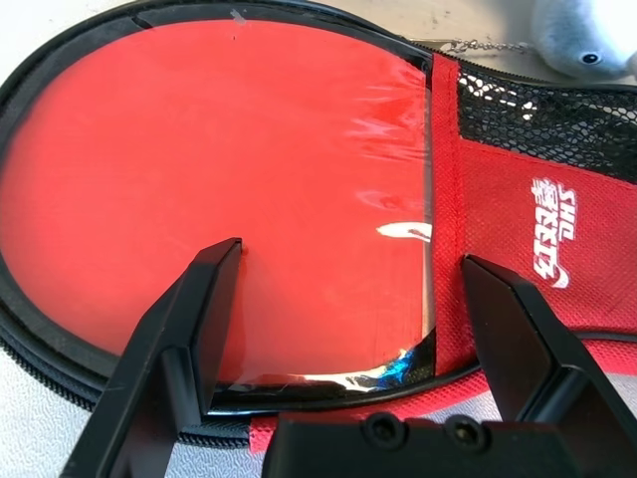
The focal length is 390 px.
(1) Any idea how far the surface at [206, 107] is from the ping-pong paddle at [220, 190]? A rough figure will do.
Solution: 3 centimetres.
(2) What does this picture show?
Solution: A black gripper is over a red and black zippered case with a clear window showing a flat red surface, with part of a small fuzzy toy in the corner.
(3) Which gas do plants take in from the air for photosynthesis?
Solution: Carbon dioxide
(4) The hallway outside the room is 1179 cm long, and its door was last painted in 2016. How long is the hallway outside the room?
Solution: 1179 cm
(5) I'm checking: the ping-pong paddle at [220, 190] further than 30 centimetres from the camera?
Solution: No.
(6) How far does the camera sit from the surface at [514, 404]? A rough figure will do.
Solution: 9 centimetres.
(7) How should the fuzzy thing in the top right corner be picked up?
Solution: Grip its soft body gently and make sure the chain beside it doesn't snag.
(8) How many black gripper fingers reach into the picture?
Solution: There are two black gripper fingers.
